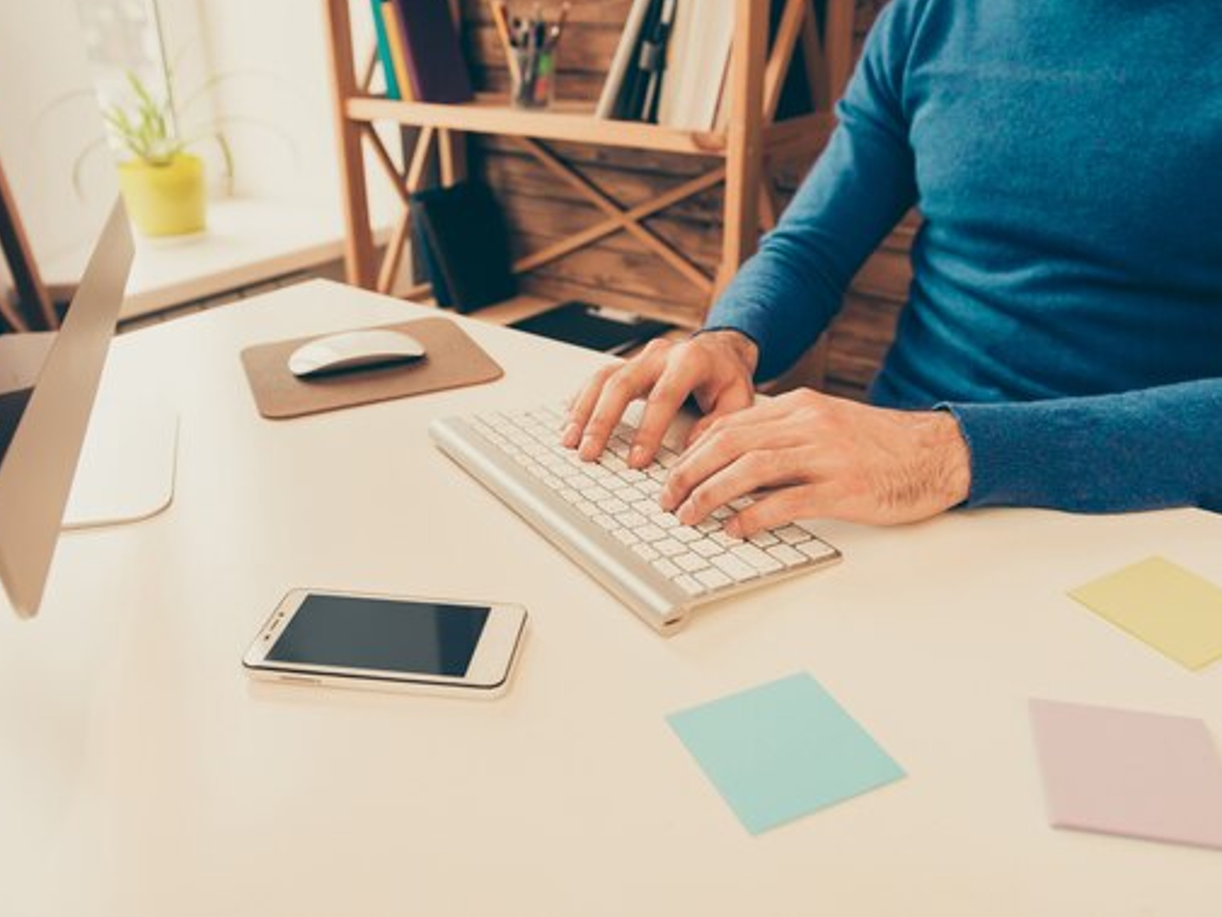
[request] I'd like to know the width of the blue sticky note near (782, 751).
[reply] Roughly 2.6 inches.
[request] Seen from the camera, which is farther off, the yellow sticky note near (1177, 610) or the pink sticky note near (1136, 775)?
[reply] The yellow sticky note.
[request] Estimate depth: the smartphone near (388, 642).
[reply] Roughly 25.0 inches.
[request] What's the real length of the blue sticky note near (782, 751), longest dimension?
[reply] Roughly 4.0 inches.
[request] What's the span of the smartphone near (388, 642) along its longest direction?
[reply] Roughly 5.0 inches.
